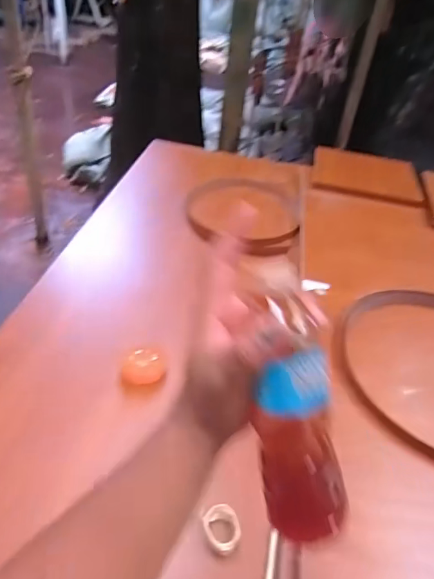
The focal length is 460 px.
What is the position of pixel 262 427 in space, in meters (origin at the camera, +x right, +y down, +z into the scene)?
(0.029, 0.089, 0.297)

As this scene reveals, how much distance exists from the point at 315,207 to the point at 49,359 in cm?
76.5

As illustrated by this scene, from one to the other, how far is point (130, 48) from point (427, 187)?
4.328 feet

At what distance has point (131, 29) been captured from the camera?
1840 mm

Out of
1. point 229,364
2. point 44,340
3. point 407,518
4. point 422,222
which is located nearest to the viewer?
point 229,364

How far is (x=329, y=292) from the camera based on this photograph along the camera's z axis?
2.951 ft

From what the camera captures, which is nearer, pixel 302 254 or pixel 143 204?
pixel 302 254

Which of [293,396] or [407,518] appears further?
[407,518]

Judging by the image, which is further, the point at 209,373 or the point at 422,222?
the point at 422,222

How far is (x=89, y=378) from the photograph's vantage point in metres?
0.741

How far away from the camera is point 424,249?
1106 mm

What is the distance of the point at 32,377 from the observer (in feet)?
2.339

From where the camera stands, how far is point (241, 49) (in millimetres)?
1785

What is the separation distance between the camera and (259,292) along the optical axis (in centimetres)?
28.2

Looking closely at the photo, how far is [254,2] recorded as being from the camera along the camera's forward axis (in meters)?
1.675

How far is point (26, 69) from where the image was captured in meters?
1.932

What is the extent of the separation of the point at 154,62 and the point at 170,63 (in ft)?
0.329

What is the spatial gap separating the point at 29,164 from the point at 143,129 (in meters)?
0.620

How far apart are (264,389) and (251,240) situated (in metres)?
0.829

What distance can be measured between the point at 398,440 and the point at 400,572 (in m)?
0.169

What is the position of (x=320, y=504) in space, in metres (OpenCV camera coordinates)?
(0.068, 0.141, 0.302)

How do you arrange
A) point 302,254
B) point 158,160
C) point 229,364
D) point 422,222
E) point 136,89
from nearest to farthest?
point 229,364
point 302,254
point 422,222
point 158,160
point 136,89

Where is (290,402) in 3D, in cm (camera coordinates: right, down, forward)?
(4.4, 6.8, 27.9)
